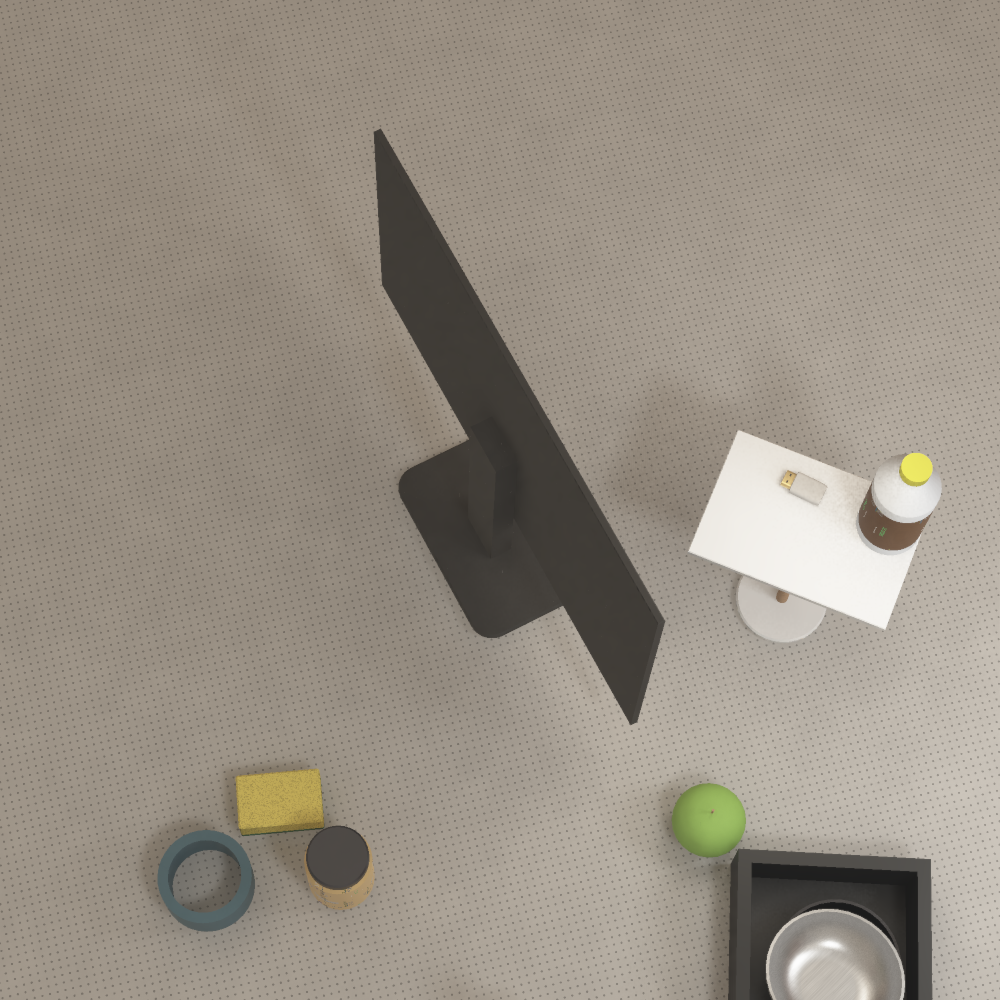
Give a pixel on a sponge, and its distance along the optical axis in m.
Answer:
(279, 802), 2.630 m

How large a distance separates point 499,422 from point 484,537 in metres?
0.252

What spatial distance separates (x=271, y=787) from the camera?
263.5cm

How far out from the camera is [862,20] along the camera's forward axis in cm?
301.6

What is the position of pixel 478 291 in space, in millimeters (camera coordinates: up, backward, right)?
(241, -2880, -25)

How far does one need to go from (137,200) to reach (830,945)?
116.2 cm

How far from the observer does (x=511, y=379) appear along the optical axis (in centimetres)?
236.9

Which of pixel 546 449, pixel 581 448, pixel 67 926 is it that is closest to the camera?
pixel 546 449

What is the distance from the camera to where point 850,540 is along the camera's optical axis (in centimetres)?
253.2

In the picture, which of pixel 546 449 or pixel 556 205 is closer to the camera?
pixel 546 449

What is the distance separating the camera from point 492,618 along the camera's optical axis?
8.969 ft

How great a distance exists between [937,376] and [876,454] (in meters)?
0.122

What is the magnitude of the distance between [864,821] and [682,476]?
0.436 m

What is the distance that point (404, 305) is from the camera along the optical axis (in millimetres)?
2698

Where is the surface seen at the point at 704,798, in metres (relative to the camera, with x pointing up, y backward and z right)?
(-0.312, -2.608, 0.214)

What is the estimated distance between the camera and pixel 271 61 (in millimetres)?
2979

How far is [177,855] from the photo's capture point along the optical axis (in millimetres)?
2605

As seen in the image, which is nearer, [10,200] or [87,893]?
[87,893]
